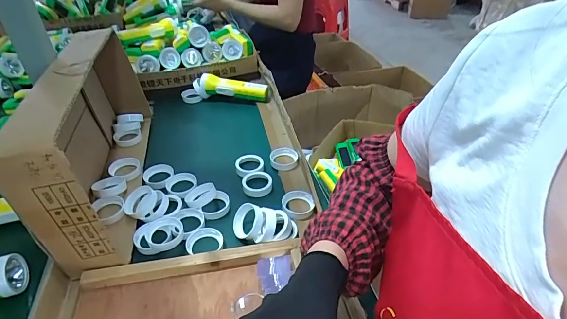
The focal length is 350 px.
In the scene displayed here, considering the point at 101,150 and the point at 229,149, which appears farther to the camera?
the point at 229,149

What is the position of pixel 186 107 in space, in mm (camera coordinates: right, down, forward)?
(-249, -132, 883)

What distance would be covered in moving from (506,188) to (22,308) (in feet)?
1.971

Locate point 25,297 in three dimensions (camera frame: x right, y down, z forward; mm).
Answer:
(-360, 192, 481)

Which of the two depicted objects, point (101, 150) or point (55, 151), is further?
point (101, 150)

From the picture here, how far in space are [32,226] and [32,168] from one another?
89mm

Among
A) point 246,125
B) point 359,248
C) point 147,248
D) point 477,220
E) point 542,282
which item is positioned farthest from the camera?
point 246,125

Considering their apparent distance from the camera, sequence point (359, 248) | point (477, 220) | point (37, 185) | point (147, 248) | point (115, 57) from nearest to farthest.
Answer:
point (477, 220)
point (359, 248)
point (37, 185)
point (147, 248)
point (115, 57)

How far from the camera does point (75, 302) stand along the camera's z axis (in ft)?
1.455

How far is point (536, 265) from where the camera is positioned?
18.8 centimetres

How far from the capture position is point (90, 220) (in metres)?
0.415

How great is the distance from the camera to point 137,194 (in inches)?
22.75

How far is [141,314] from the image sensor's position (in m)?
0.438

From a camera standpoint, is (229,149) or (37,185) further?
(229,149)

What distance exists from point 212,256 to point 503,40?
40.8 centimetres

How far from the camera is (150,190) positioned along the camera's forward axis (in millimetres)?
576

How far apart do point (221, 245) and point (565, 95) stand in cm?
44.3

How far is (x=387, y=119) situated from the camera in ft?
3.934

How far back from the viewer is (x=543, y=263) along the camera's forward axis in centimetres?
18.5

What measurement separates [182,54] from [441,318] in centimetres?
89.4

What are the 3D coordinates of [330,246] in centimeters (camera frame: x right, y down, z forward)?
(4.5, 8.4, 33.3)

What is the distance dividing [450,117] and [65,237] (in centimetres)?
44.5

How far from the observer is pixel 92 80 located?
2.169 feet
